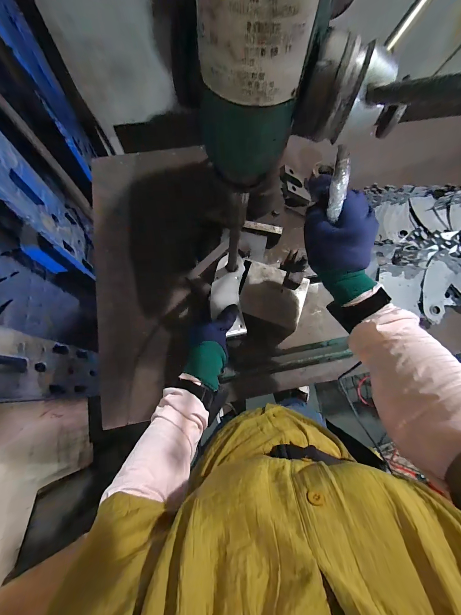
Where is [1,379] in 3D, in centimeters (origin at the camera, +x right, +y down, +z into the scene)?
(-46.1, 14.6, 49.7)

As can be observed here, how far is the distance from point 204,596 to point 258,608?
0.120ft

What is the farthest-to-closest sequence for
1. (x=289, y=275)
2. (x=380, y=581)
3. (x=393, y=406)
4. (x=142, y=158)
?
(x=142, y=158), (x=289, y=275), (x=393, y=406), (x=380, y=581)

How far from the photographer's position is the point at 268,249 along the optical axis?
0.610 meters

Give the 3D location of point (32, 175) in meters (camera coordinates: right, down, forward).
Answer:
(-0.504, -0.336, 0.630)

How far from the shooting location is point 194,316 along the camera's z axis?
0.614 metres

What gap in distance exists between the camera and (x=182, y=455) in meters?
0.344

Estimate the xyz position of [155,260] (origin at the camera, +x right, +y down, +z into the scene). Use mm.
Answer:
(-202, -127, 667)

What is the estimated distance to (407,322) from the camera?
0.993ft

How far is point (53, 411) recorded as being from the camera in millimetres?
876

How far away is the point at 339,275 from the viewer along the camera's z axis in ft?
1.102

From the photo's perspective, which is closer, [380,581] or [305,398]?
[380,581]

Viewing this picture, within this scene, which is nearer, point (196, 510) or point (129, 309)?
point (196, 510)

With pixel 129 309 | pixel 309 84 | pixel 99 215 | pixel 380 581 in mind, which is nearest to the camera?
pixel 380 581

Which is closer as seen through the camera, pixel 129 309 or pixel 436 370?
pixel 436 370

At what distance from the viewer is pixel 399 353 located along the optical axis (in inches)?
11.79

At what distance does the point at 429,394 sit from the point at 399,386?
33 millimetres

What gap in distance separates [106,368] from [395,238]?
2.732ft

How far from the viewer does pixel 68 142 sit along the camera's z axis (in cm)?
84.9

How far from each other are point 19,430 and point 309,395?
1.195 m

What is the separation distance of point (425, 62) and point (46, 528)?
2585mm

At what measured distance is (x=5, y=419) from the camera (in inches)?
26.70

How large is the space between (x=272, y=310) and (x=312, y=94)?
1.144 ft
